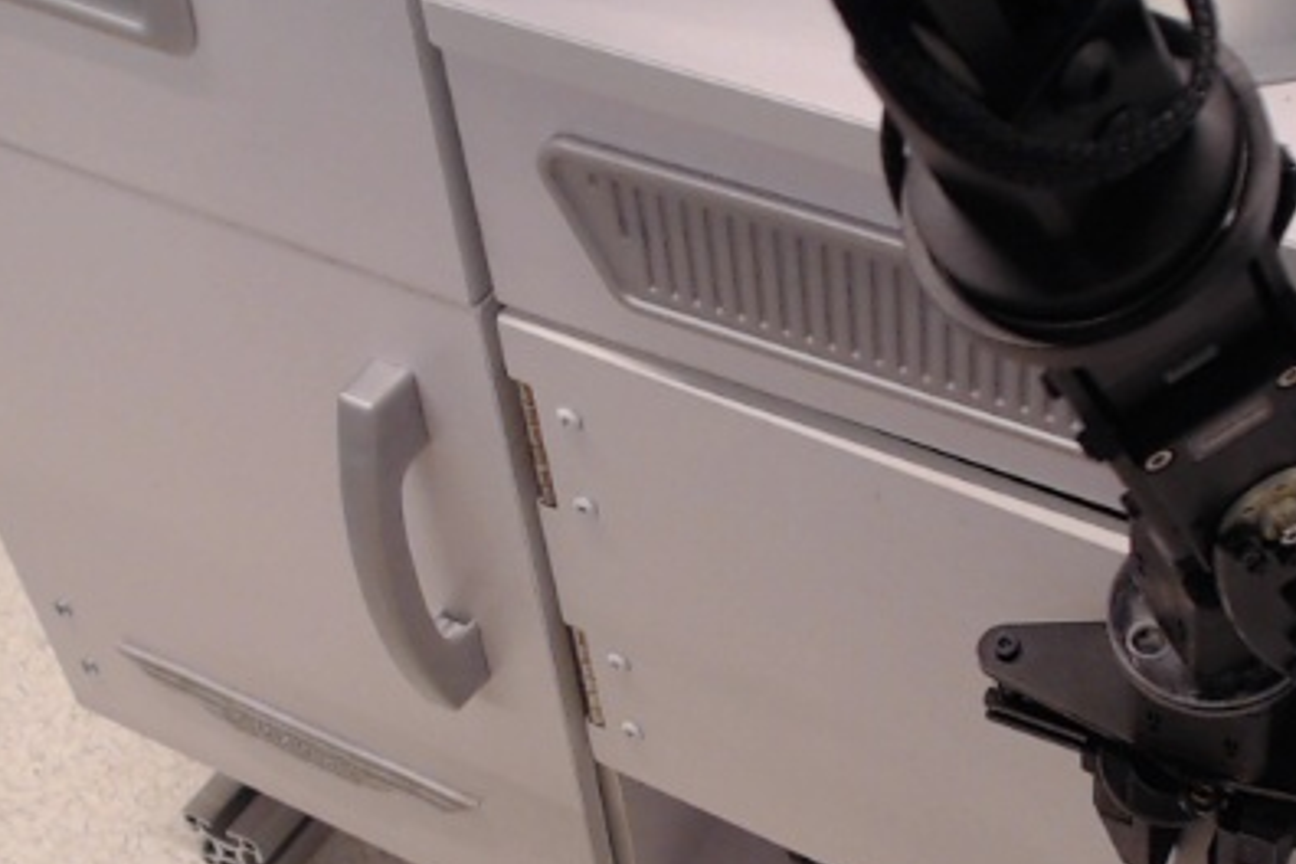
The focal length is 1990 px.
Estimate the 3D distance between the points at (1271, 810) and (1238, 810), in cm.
0.8
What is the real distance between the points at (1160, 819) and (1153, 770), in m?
0.025
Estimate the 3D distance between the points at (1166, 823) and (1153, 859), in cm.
0.9
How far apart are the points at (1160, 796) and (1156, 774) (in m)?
0.005
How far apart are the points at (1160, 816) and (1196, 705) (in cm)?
8.8
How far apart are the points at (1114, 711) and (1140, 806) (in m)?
0.025
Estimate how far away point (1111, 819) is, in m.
0.440
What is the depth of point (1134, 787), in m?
0.424
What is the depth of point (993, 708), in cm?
44.1
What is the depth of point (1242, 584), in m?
0.314
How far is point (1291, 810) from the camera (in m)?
0.413
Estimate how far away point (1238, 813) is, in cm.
41.8
